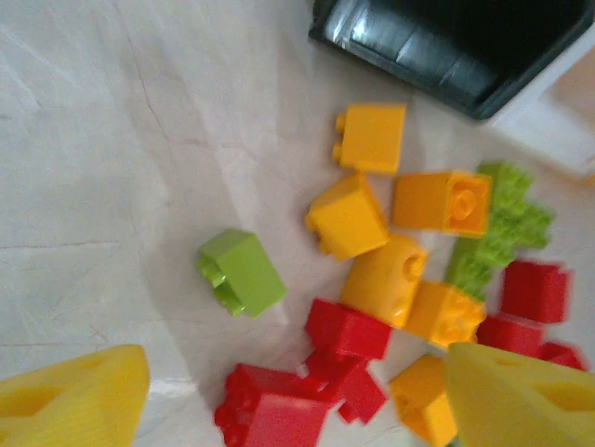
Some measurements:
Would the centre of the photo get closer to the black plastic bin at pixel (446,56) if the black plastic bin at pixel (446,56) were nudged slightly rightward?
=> no
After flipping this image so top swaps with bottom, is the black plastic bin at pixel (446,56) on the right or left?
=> right
